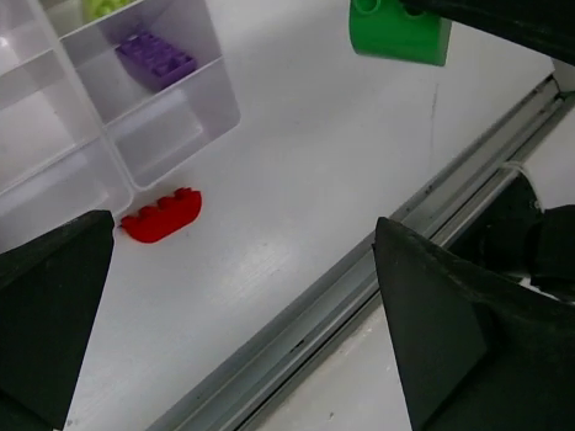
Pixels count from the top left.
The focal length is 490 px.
<question>In the image, is the red lego at pixel x=159, y=219 up or down from the green lego at pixel x=389, y=31?</question>
<answer>down</answer>
<question>Tell me whether the green lego at pixel x=389, y=31 is left or right of the red lego at pixel x=159, y=219 in the image.</question>
<answer>right</answer>
<question>If the gripper fingers can only open to 2 cm, is the purple lego at pixel x=152, y=59 narrow enough to fit between them?</question>
<answer>no</answer>
<question>Does the red lego at pixel x=159, y=219 span less than 4 cm in width?</question>
<answer>yes</answer>
<question>Along the camera's axes, how far is it from the purple lego at pixel x=152, y=59 to the red lego at pixel x=159, y=219 in each of left/right, up/down and forward/back?</question>
<answer>right by 0.3 cm, down by 11.5 cm and forward by 1.2 cm</answer>
<question>would the green lego at pixel x=389, y=31 travel farther from the camera or closer to it on its way to the purple lego at pixel x=152, y=59?</question>
<answer>farther</answer>
